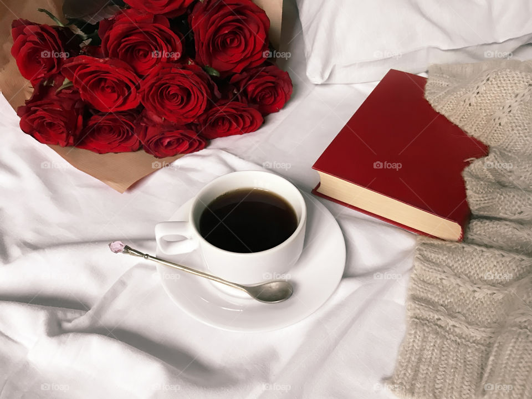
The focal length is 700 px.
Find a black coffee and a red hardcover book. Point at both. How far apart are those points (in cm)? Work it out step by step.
Black coffee: pixel (248, 220), depth: about 52.3 cm
Red hardcover book: pixel (400, 160), depth: about 57.5 cm
Gap across the image: about 13.2 cm
Depth gap = 57.5 - 52.3 = 5.2 cm
Total distance = sqrt(gap across the image^2 + depth gap^2) = sqrt(13.2^2 + 5.2^2) = 14.2 cm
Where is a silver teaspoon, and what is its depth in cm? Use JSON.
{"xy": [254, 291], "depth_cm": 51.3}
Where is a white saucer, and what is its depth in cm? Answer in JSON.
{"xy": [248, 309], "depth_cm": 51.0}
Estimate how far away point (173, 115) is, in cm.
60.9
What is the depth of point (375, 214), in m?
0.586
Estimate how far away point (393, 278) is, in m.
0.549
